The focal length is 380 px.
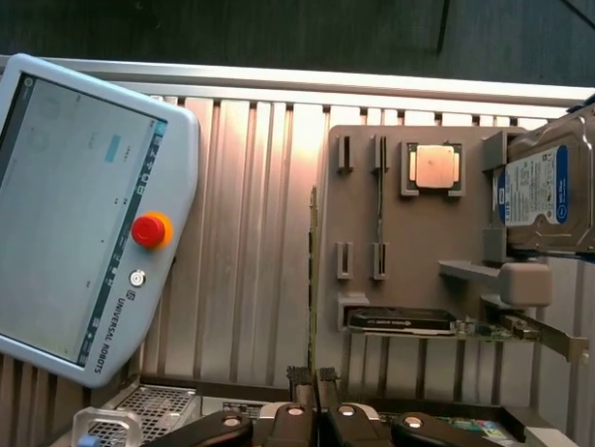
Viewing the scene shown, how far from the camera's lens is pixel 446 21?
125.9 centimetres

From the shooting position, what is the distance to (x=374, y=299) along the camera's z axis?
0.389 meters

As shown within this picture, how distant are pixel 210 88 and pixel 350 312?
27.9 cm

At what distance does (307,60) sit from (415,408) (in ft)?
3.729

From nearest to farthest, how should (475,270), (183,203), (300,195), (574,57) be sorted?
(475,270) → (183,203) → (300,195) → (574,57)

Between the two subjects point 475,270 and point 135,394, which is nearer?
point 475,270

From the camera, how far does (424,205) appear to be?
1.294 feet

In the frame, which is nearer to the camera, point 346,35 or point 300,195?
point 300,195

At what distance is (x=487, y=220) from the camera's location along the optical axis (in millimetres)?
393

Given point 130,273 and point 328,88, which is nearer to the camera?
point 130,273

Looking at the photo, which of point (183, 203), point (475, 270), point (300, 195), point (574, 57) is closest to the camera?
point (475, 270)

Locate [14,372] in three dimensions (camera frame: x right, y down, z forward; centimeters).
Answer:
(-31.1, 16.3, 40.9)

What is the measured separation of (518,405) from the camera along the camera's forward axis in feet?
1.293

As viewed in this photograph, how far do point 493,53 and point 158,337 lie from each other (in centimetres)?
134.7

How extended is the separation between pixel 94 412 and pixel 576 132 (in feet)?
1.315

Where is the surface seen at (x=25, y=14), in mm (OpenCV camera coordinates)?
(-925, -709, 1291)

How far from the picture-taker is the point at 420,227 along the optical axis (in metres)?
0.394

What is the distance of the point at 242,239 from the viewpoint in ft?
1.345

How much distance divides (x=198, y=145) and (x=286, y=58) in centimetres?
99.4

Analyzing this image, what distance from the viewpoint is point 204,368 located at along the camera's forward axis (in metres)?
0.402

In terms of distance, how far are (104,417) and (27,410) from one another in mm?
217

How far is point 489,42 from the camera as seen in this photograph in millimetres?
1256

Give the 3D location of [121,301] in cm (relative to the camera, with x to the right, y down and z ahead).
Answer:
(-17.5, 7.7, 37.3)
